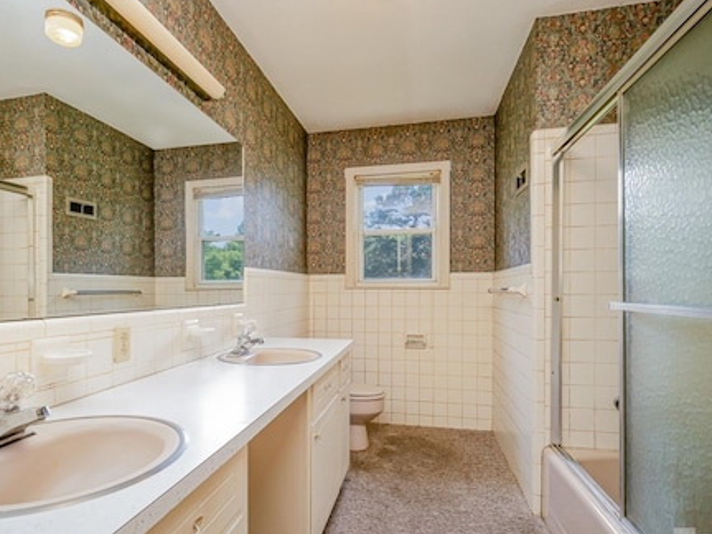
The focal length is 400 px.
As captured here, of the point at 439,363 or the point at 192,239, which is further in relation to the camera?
the point at 439,363

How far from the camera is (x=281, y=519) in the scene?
1464mm

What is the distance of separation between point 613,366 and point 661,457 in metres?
0.86

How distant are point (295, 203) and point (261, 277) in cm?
94

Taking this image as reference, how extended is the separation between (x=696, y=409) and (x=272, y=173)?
2289 mm

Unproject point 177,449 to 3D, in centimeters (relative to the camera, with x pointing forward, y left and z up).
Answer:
(74, 35, -36)

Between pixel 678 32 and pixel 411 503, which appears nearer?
pixel 678 32

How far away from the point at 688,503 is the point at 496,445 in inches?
70.0

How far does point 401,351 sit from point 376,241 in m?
0.94

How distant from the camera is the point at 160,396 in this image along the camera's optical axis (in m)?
1.08

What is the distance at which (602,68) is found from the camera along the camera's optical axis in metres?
2.08

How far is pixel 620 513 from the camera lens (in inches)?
56.4

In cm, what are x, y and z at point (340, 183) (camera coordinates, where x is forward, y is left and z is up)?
(340, 16, 71)

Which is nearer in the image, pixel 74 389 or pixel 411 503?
pixel 74 389

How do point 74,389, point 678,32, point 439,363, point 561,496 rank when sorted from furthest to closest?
point 439,363 → point 561,496 → point 678,32 → point 74,389

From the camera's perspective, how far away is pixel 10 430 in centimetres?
71

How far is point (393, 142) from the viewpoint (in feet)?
11.0

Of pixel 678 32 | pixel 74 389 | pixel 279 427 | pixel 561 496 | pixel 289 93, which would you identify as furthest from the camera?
pixel 289 93

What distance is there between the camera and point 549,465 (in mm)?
1949

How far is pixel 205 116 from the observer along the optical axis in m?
1.73

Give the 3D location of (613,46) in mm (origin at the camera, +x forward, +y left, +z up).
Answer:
(2075, -1215, 1057)

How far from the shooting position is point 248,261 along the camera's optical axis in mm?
2177

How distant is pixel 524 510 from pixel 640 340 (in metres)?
1.15
